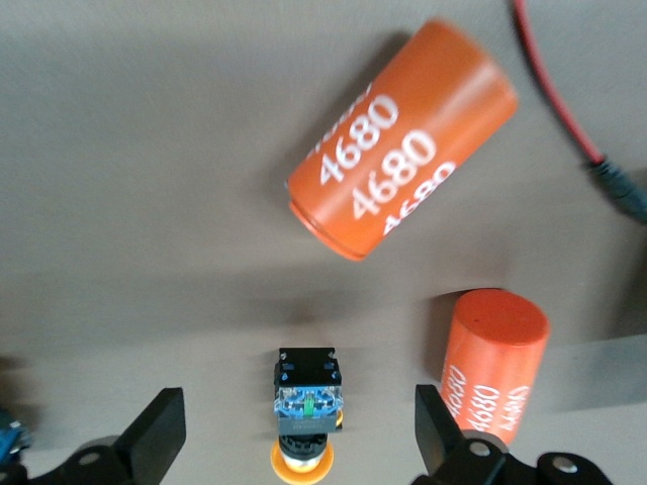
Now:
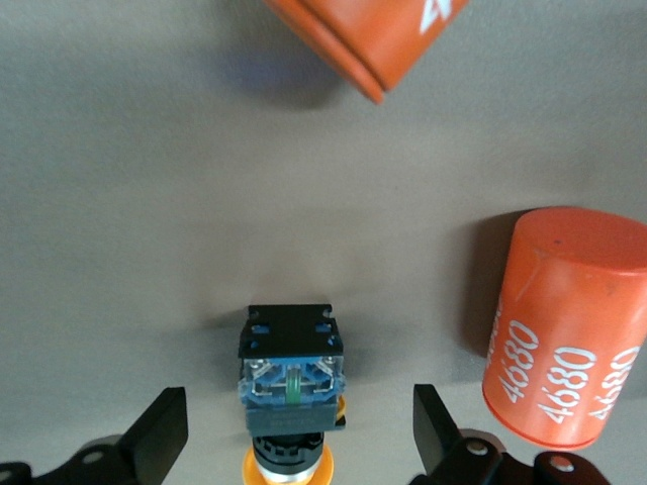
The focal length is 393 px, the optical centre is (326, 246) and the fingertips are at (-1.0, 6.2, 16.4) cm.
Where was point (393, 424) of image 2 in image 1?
[377, 428]
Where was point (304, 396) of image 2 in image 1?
[315, 410]
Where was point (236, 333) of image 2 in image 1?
[271, 367]
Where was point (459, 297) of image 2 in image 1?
[421, 343]
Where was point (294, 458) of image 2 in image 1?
[307, 449]
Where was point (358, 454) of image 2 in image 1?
[351, 448]
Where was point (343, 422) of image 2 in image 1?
[340, 427]
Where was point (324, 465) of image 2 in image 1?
[326, 455]
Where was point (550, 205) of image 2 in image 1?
[482, 287]
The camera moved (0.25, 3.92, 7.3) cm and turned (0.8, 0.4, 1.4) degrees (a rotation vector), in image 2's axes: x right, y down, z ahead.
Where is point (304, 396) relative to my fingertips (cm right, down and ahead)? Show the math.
In image 1: (315, 410)
Lens distortion: small
Corrected for the turn = (315, 410) rotated by (-0.8, -0.4, -1.4) degrees = (316, 417)
Parallax in y = 417 - 396 = 21 px
Pixels from centre = 417 - 246 = 171 px
Depth = (focal length * move down - pixels from centre * move ahead) / parallax = (393 * 3.92 - 171 * 7.3) / 21 = (1540.56 - 1248.3) / 21 = 292.26 / 21 = 13.9 cm
Right of the camera = (x - centre x) * depth / focal length = (304 - 326) * 13.9 / 393 = -0.8 cm
Down from the camera = (y - centre y) * depth / focal length = (396 - 246) * 13.9 / 393 = 5.3 cm
From the fingertips = (right, down, depth) - fingertips = (-0.8, 5.3, 13.9) - (-1.0, 6.2, 16.4) = (0.2, -0.9, -2.5) cm
If I closed now, would that point be between the fingertips? maybe
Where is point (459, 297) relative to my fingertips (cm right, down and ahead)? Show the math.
In image 1: (421, 343)
Lens distortion: small
Corrected for the turn = (421, 343) rotated by (-0.8, -0.4, -1.4) degrees = (421, 346)
Parallax in y = 346 - 297 = 49 px
Pixels from centre = 346 - 246 = 100 px
Depth = (focal length * move down - pixels from centre * move ahead) / parallax = (393 * 3.92 - 100 * 7.3) / 49 = (1540.56 - 730) / 49 = 810.56 / 49 = 16.5 cm
Right of the camera = (x - centre x) * depth / focal length = (459 - 326) * 16.5 / 393 = 5.6 cm
Down from the camera = (y - centre y) * depth / focal length = (297 - 246) * 16.5 / 393 = 2.1 cm
From the fingertips = (right, down, depth) - fingertips = (5.6, 2.1, 16.5) - (-1.0, 6.2, 16.4) = (6.6, -4.1, 0.1) cm
If I closed now, would that point be between the fingertips? no
